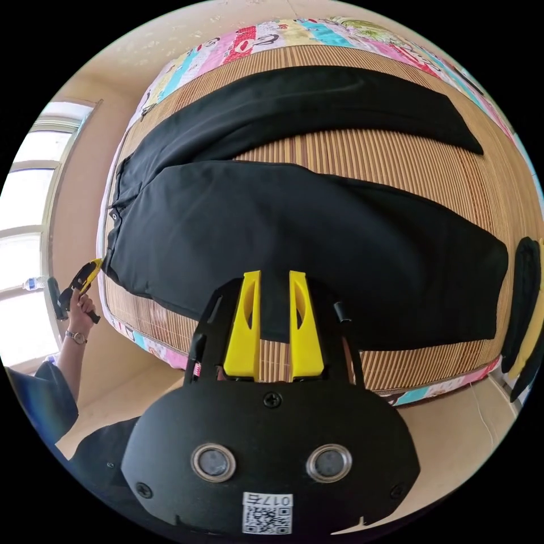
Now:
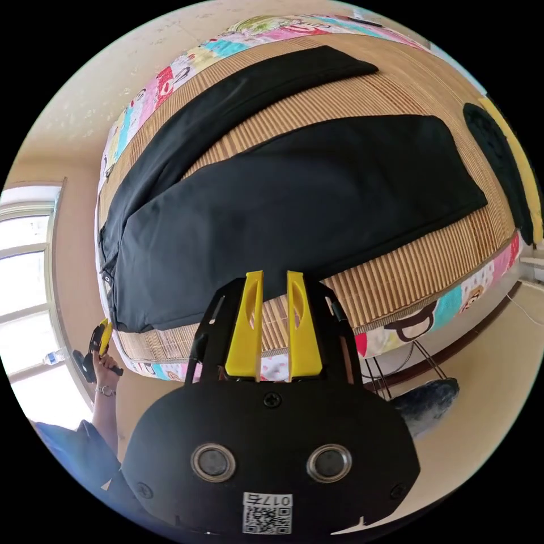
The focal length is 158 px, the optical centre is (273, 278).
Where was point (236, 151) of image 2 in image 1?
[352, 175]
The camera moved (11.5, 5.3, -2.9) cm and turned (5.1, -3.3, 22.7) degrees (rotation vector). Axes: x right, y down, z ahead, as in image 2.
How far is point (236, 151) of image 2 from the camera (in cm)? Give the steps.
Match in image 1: (352, 175)
Lens distortion: too large to triangulate
Estimated depth ≈ 20.0 cm
